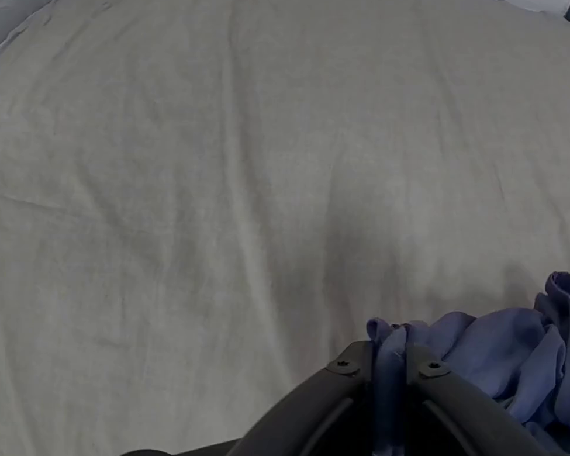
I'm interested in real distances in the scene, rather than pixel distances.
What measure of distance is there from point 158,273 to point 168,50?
1.155 feet

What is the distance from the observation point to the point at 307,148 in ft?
1.062

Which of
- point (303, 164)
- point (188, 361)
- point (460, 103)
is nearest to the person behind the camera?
point (188, 361)

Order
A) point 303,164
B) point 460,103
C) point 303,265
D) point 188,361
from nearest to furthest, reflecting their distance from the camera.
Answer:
point 188,361 → point 303,265 → point 303,164 → point 460,103

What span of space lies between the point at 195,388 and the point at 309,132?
0.840ft

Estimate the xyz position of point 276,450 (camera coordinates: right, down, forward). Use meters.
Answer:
(-0.005, 0.045, 0.060)

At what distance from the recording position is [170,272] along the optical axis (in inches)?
10.64

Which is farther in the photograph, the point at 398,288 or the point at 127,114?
the point at 127,114

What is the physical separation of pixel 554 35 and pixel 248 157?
0.751 metres

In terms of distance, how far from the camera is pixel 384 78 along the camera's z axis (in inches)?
15.05

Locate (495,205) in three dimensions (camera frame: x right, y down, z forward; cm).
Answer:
(20.0, -2.0, 27.3)

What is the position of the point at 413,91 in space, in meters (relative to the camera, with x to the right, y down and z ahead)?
(0.153, -0.171, 0.366)

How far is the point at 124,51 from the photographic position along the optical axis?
46.6cm

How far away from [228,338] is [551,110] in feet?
1.605

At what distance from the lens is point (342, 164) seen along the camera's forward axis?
31.1 centimetres

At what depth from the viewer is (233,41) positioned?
1.463 ft

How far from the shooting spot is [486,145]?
0.312m

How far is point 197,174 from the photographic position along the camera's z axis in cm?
31.8

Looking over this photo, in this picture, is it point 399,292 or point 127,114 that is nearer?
point 399,292

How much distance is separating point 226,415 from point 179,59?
1.419 ft

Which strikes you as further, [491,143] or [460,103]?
[460,103]

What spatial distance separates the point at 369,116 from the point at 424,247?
0.166 metres

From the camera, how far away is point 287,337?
9.30 inches
